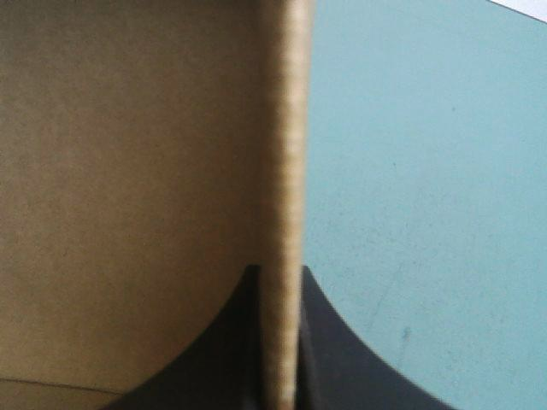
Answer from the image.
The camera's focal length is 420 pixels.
How much distance separates the camera from the surface at <230, 339>?
About 81 millimetres.
What's the z-distance of the surface at <79, 109> from the camera?
About 163 millimetres.
depth of the surface at <505, 333>
About 369 millimetres.
is the surface at <486, 247> closer than 200 millimetres to the camera
No.
What's the depth to the surface at <534, 286>?
About 385 millimetres.
How far away does the surface at <531, 345> sit from the point where this was shot?
About 370 millimetres.
distance camera the surface at <476, 398>
About 350 millimetres.
